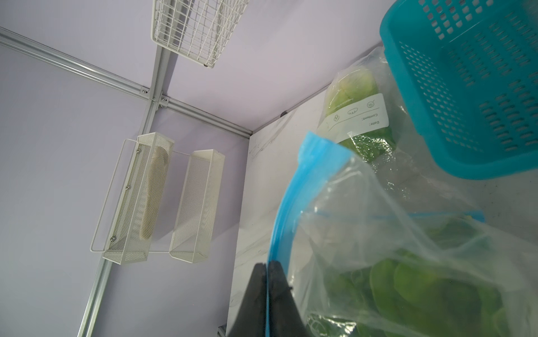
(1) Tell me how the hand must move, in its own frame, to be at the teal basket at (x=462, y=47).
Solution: Right by 297 millimetres, up by 109 millimetres, forward by 269 millimetres.
